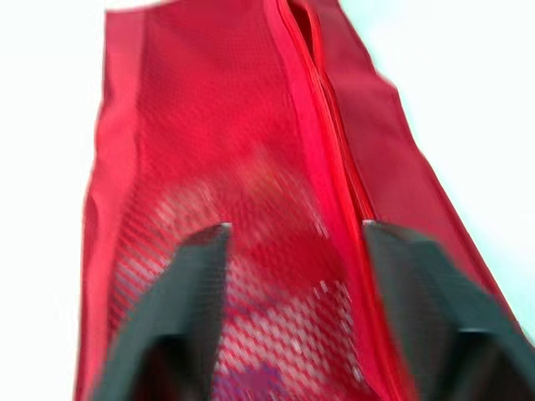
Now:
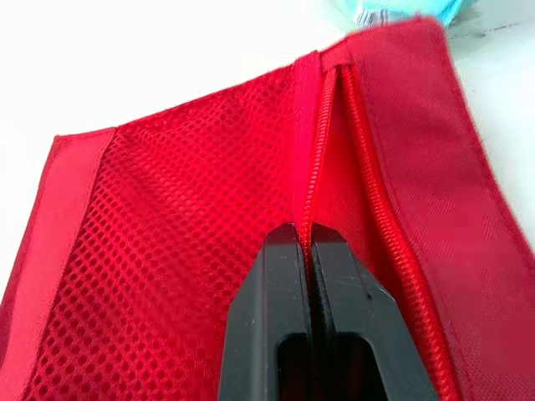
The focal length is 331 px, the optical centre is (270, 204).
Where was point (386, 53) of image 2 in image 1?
out of view
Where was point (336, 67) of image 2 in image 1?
out of view
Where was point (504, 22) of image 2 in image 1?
out of view
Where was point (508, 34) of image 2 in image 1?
out of view
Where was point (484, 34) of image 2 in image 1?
out of view
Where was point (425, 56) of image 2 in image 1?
out of view
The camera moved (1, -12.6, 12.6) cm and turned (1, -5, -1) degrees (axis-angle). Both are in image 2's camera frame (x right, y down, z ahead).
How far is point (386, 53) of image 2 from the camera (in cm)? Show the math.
Match in image 1: out of view, so can't triangulate
Depth by eye ≈ 11.3 cm
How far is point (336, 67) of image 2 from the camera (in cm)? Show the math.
Match in image 1: out of view, so can't triangulate
Depth by eye ≈ 11.2 cm
